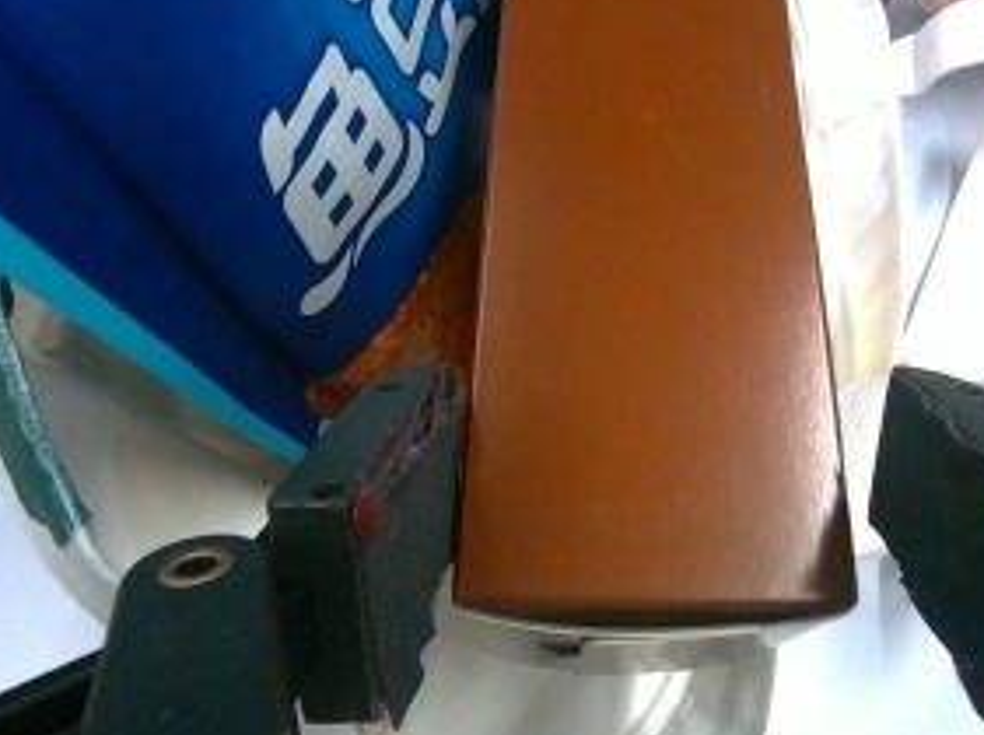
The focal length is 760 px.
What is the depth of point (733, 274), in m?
0.115
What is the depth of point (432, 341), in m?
0.174
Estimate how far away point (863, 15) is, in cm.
24.4
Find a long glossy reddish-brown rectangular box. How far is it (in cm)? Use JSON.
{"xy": [653, 306], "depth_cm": 11.2}
